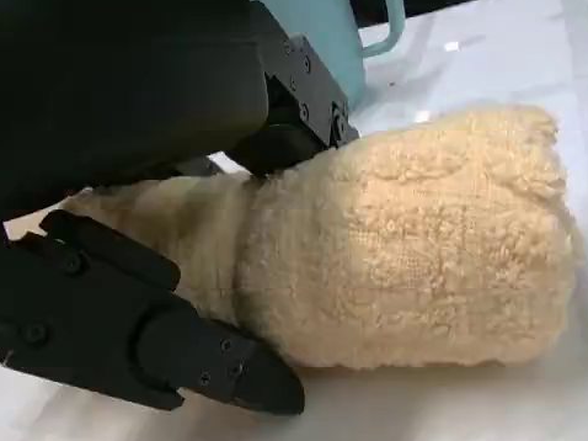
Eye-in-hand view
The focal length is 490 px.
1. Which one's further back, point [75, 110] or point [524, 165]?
point [524, 165]
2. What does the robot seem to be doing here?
Gripping a rolled-up towel
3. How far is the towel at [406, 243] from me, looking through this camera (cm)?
10.3
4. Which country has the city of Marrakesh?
Marrakesh is in Morocco.
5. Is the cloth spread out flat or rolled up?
The cloth is rolled up into a thick bundle.
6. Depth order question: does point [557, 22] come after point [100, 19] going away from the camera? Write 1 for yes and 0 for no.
1
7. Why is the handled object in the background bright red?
It isn't red; the object with the handle is a light blue-green.
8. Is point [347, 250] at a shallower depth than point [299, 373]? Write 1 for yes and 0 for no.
1
